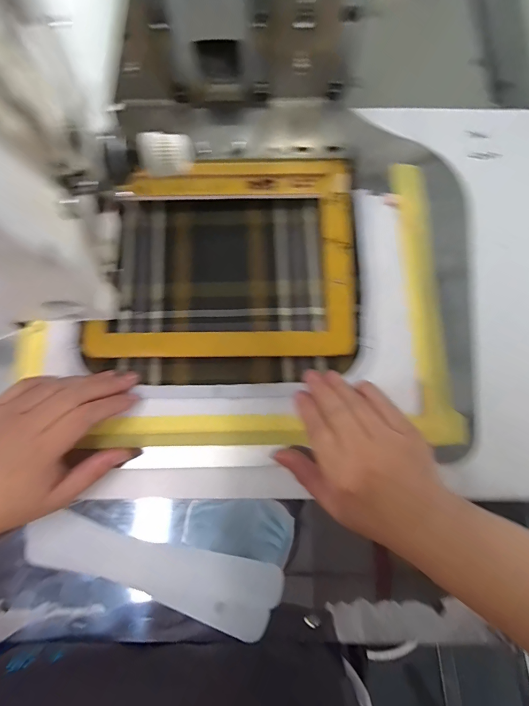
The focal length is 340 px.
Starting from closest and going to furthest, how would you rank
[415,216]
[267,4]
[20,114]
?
1. [20,114]
2. [267,4]
3. [415,216]

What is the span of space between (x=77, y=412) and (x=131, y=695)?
182mm

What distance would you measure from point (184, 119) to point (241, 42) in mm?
74

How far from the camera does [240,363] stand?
29.0 cm

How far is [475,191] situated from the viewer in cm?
33.0

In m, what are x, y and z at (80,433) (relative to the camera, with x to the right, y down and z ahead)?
(-0.129, 0.057, 0.241)

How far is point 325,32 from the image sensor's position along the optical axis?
251 mm

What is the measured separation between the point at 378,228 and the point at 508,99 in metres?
0.226

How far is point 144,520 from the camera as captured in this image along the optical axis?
270 mm

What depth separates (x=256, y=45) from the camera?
265 mm

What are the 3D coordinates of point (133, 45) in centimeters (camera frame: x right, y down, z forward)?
(-10.0, -23.4, 26.1)

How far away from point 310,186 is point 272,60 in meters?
0.098

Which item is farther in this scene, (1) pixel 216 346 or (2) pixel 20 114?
(1) pixel 216 346

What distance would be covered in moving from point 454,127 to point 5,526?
513mm

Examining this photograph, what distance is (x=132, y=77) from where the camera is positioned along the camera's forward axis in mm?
269

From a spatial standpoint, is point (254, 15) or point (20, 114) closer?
point (20, 114)

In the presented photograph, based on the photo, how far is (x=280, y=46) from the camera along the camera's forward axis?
261 millimetres

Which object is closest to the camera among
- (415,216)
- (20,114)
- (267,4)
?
(20,114)

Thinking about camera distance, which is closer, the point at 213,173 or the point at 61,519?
the point at 61,519

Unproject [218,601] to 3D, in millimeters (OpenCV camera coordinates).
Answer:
(-34, 185, 256)

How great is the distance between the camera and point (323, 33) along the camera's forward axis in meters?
0.251

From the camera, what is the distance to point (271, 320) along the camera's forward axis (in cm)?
29.7

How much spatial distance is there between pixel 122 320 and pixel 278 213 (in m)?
0.170
